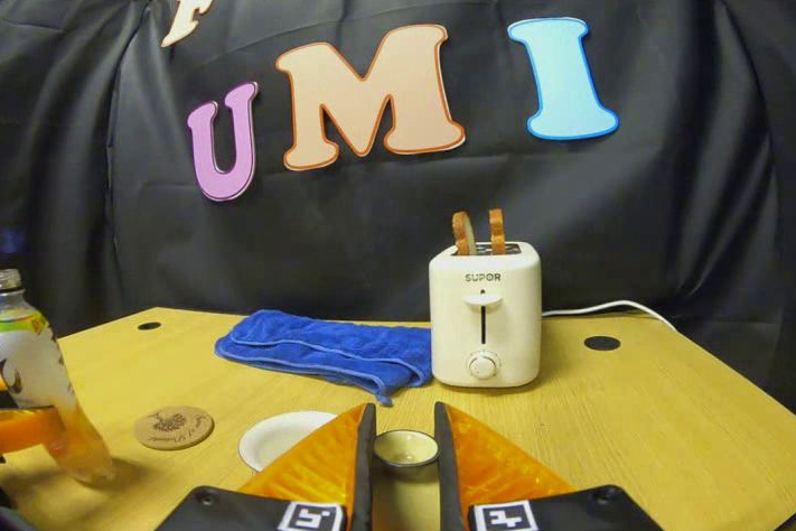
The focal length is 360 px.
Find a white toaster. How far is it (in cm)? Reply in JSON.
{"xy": [484, 286], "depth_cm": 36.4}
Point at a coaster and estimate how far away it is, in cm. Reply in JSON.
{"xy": [170, 429], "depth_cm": 26.7}
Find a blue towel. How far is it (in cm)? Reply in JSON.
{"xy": [375, 359], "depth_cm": 43.3}
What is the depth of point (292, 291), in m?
0.801
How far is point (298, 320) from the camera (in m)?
0.558
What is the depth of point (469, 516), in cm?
5.9
